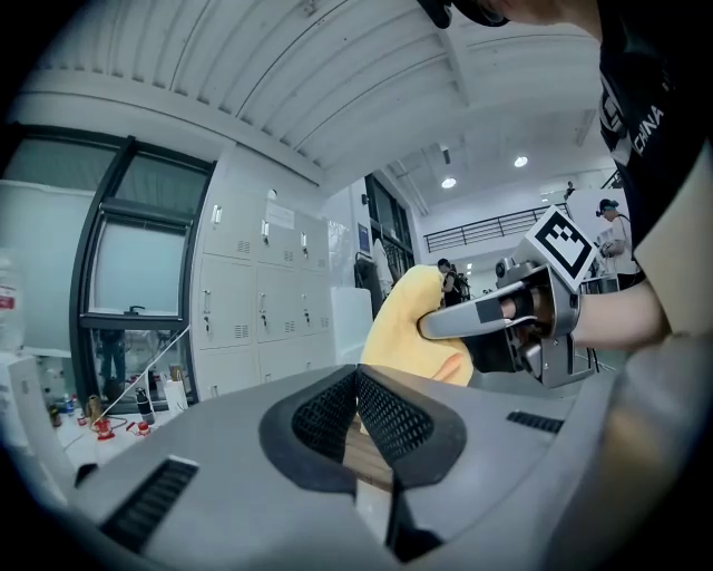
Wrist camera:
[request] what depth is the grey locker doors near <251, 294> at
Options: 4.5 inches | 8.8 inches | 33.4 inches | 17.2 inches
[reply] 33.4 inches
[request] distance from camera to the point at <269, 215>?
Options: 39.1 inches | 109.7 inches | 23.3 inches | 65.5 inches
[reply] 39.1 inches
[request] Between the point at <452, 220> and the grey locker doors near <251, 294>, how far is it?
Options: 791.2 inches | 165.5 inches | 469.7 inches | 278.8 inches
[reply] 278.8 inches
[request] Is the point at <326, 330> nearer to the camera than the point at <359, 325>, or the other way round?
Options: the point at <326, 330> | the point at <359, 325>
[reply] the point at <326, 330>
[request] How far apart are the point at <254, 367> and the point at <310, 174> in real space, point to point?
Options: 83.9 inches | 162.4 inches | 43.4 inches | 314.2 inches
[reply] 83.9 inches
